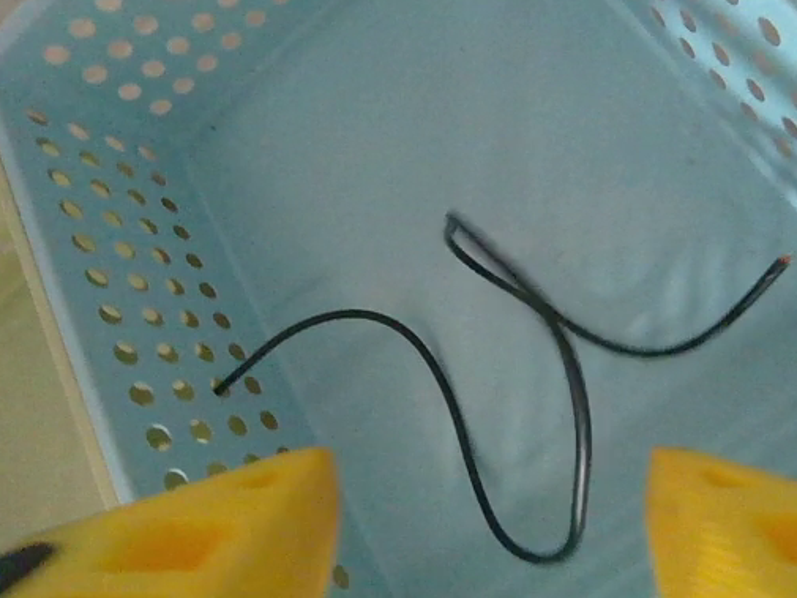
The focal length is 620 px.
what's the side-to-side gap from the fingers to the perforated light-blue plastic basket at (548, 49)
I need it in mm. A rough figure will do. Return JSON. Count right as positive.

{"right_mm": 23}

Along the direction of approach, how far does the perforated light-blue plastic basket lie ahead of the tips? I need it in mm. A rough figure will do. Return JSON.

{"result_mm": 174}

